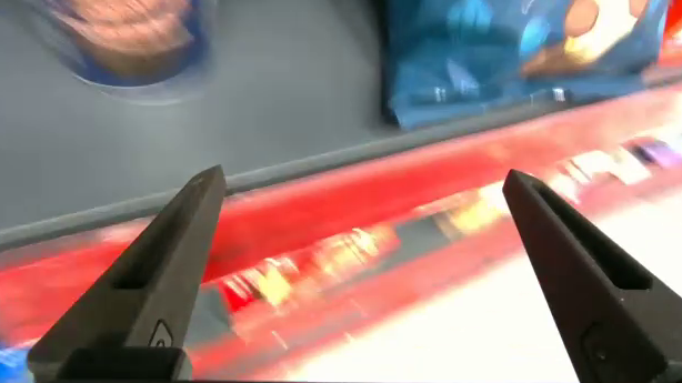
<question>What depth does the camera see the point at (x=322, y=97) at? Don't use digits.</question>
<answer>Nine inches</answer>
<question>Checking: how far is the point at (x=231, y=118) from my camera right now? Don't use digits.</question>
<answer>Eight inches</answer>
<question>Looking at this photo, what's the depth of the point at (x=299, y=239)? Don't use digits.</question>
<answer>Eight inches</answer>
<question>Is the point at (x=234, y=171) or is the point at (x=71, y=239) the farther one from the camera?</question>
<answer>The point at (x=234, y=171)</answer>
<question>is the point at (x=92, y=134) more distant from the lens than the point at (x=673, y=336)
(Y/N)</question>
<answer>Y</answer>
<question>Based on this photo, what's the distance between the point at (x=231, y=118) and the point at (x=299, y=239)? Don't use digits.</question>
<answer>Three inches</answer>
